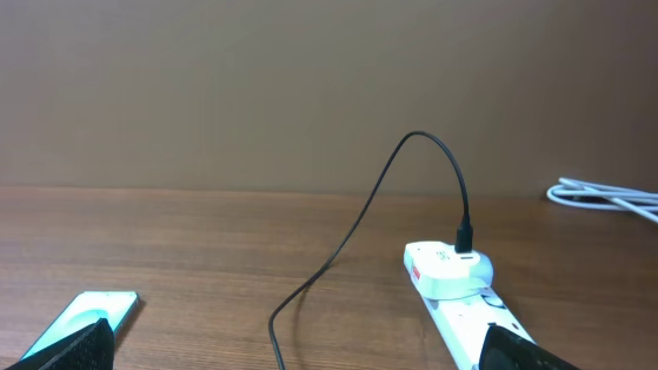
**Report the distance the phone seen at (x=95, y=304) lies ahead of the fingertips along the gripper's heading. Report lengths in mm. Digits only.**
234

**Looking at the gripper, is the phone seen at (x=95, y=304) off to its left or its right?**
left

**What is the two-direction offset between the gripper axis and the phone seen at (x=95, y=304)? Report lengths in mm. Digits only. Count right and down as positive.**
[-206, 182]

